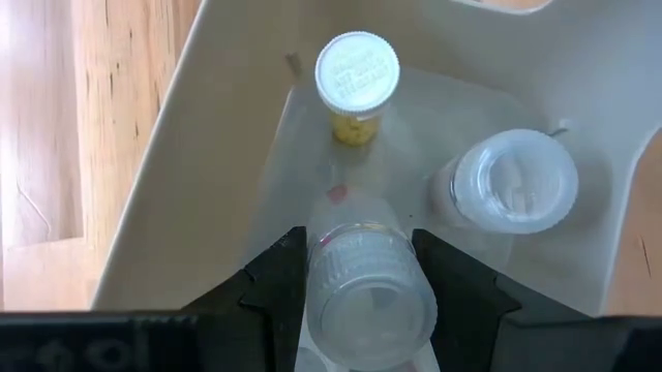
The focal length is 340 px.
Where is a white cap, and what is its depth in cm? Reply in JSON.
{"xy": [357, 66], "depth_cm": 10.3}
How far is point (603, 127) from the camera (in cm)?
11.6
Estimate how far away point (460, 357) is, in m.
0.074
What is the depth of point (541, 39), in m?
0.121
